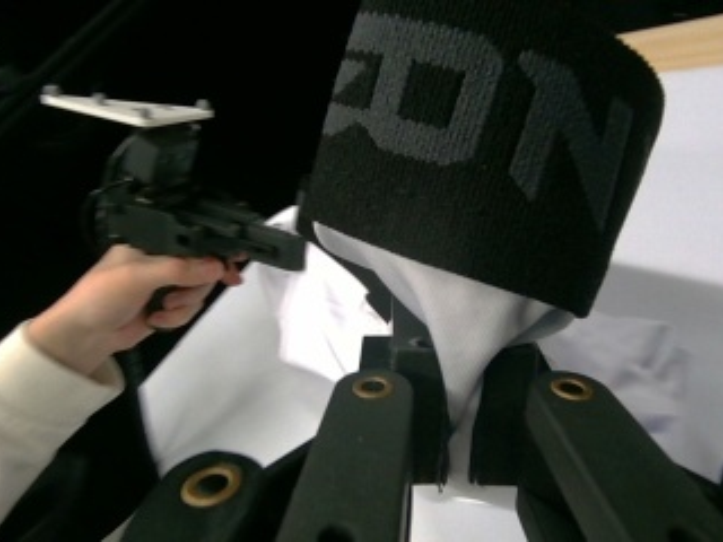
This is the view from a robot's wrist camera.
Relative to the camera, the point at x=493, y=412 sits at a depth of 76 millimeters.
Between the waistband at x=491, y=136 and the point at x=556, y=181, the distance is 11 millimeters.
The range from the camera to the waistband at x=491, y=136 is 63 millimeters.
